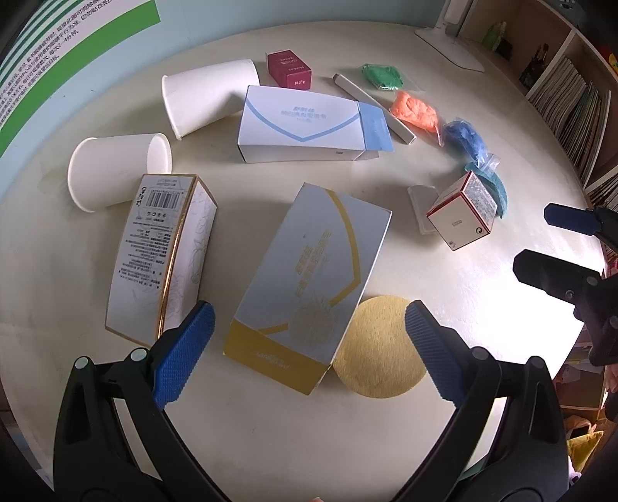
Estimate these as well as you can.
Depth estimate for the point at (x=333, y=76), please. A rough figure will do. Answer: 28cm.
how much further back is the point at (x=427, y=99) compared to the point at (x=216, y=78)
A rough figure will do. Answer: 10cm.
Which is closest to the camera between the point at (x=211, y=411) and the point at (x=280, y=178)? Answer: The point at (x=211, y=411).
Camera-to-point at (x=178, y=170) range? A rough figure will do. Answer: 22cm.
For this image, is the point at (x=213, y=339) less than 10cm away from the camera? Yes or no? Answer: No.
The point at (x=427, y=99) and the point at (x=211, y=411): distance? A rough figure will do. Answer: 47cm.
